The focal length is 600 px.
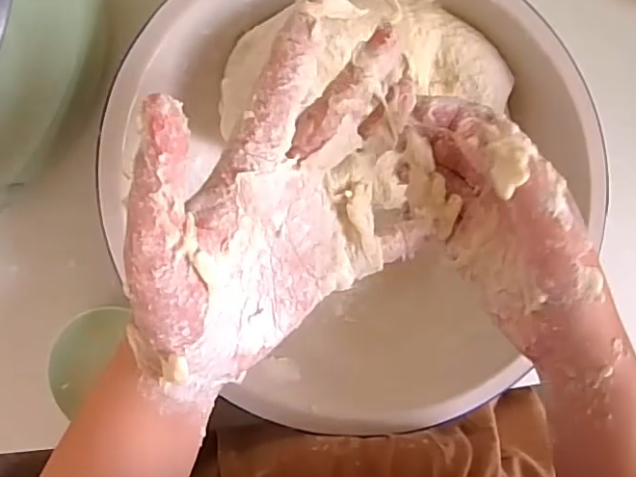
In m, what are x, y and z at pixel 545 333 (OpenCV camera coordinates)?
(0.106, 0.040, 0.258)

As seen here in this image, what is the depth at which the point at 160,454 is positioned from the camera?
0.25 meters

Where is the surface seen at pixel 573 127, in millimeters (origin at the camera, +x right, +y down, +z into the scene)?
(180, -84, 388)

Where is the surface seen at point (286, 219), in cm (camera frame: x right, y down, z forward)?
(-1.3, -0.8, 24.6)

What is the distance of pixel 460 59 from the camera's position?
39.8cm

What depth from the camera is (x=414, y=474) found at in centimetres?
34.9

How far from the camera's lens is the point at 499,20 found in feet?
1.27

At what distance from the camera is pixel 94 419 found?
25.0 cm

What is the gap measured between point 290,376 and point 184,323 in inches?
9.13

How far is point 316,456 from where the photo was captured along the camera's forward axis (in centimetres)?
36.6

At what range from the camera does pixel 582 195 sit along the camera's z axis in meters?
0.40

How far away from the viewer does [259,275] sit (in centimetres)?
24.7

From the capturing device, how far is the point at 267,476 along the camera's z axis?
357 millimetres
